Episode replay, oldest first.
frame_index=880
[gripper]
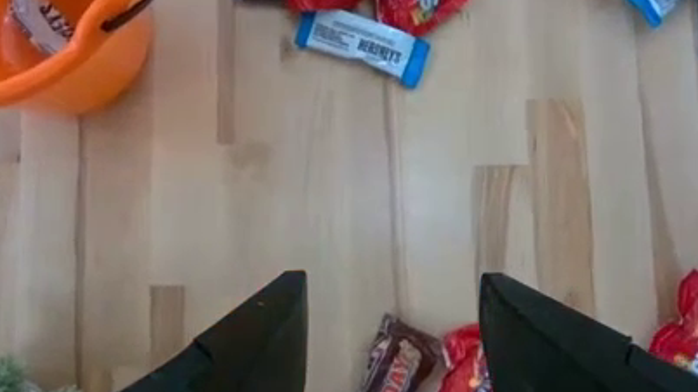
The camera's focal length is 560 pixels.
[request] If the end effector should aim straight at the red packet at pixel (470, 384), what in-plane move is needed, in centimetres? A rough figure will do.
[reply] right: 7 cm and down: 18 cm
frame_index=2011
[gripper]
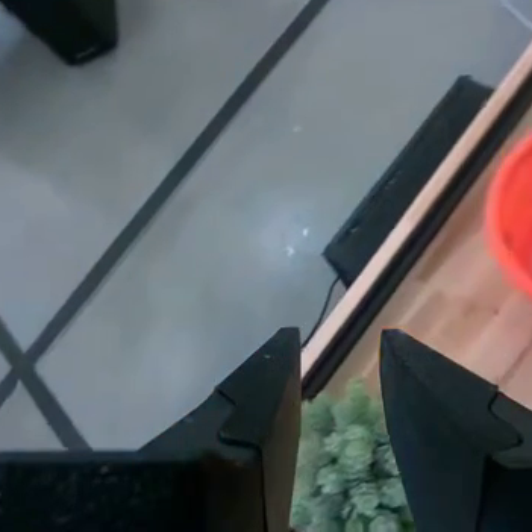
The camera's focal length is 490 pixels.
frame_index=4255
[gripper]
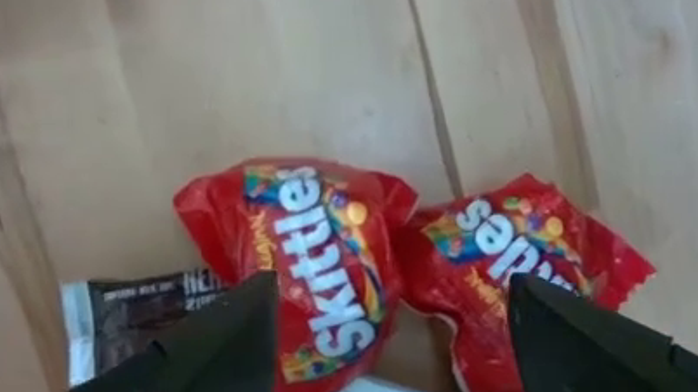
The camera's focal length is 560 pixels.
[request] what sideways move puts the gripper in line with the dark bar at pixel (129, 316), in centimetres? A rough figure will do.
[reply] left: 7 cm
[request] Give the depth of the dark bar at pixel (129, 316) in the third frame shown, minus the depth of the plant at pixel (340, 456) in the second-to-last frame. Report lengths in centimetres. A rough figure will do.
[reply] -22 cm
